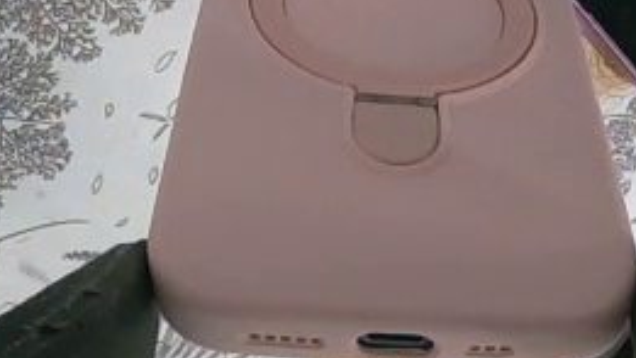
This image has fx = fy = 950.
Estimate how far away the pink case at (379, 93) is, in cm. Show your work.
Physical span ~ 7.1 cm
Opposite edges: (184, 81), (598, 108)
Span in pixels = sqrt((598 - 184)**2 + (108 - 81)**2) = 415 px
Depth = focal length * physical span / span in pixels = 950 * 7.1 / 415 = 16.3 cm
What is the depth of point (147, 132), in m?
0.257
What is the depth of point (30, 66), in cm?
23.3
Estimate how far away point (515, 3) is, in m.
0.187
